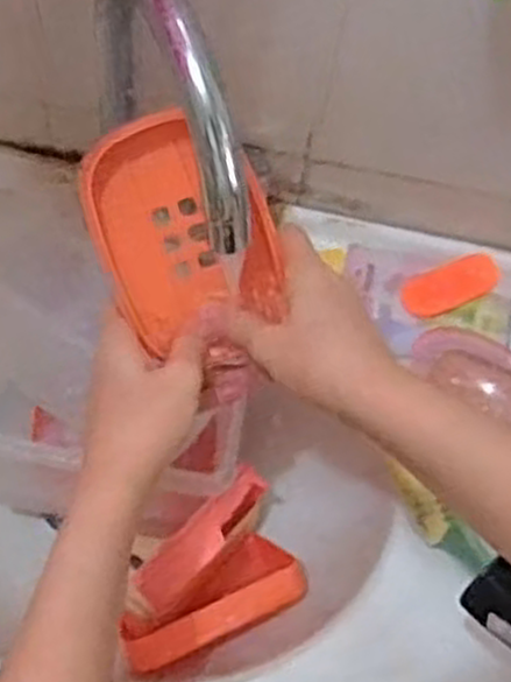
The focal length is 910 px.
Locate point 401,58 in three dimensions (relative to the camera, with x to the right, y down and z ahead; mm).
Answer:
(89, -175, 564)

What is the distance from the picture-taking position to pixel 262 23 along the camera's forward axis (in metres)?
0.56

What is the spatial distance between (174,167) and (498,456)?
0.746 ft

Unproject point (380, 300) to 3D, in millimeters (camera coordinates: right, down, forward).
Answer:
(92, -32, 691)

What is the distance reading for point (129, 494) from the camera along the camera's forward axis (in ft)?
1.41

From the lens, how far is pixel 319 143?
643mm

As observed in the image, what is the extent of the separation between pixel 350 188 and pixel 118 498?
352mm

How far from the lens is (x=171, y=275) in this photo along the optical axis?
0.51 m

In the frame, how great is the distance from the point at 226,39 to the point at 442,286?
23.9 centimetres

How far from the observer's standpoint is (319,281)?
0.48 meters

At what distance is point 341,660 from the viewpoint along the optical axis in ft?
1.95

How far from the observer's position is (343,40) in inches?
22.11

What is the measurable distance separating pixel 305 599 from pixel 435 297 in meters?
0.23

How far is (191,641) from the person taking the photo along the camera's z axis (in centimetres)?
60.9

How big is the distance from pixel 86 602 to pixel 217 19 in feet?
1.17

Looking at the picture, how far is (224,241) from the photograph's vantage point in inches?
17.76

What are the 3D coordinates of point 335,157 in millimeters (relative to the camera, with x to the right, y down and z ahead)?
(57, -131, 651)

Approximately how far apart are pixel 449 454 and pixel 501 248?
332 mm
